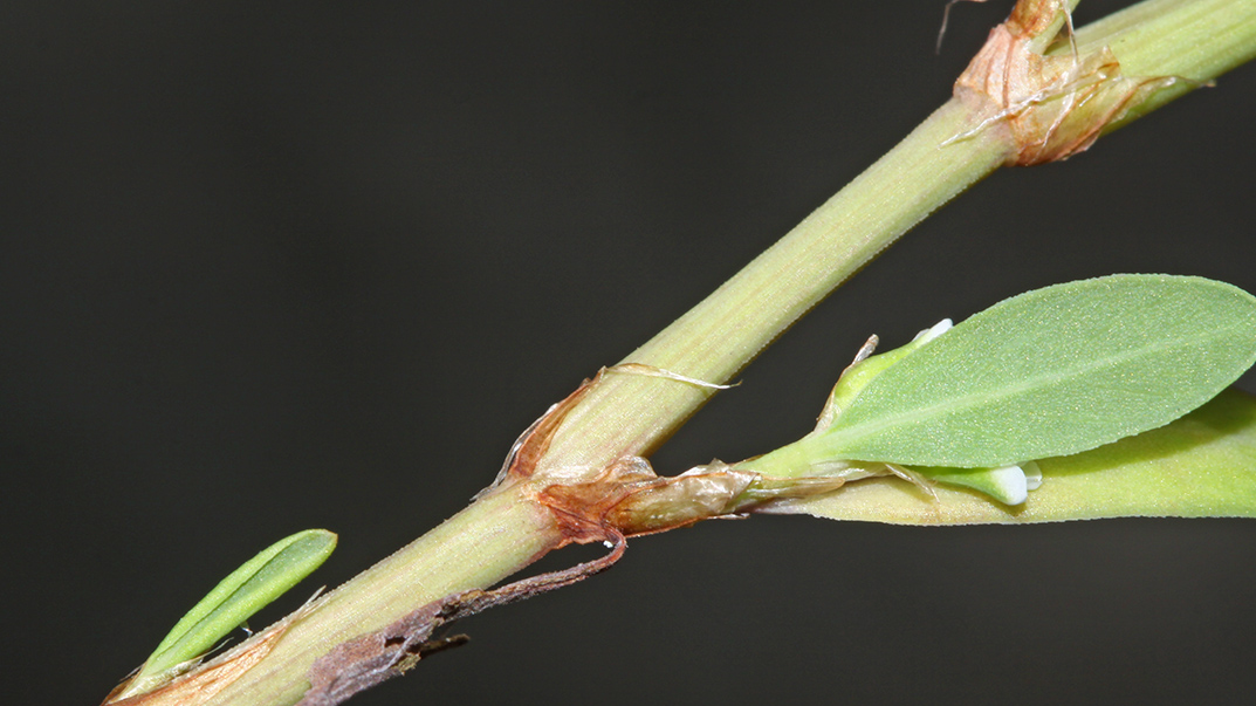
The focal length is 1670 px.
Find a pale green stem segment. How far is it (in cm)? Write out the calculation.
Location: (777, 290)
Opposite edges: (554, 467), (993, 135)
Apparent size = √((993 - 554)² + (467 - 135)²) = 550 px
Physical size ≈ 1.3 cm
Depth = focal length · physical size / apparent size = 1670 · 1.3 / 550 = 3.9 cm
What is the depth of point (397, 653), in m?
0.035
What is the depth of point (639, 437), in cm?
3.8
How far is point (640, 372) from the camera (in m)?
0.038
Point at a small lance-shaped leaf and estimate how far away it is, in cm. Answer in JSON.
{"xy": [1044, 376], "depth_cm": 3.8}
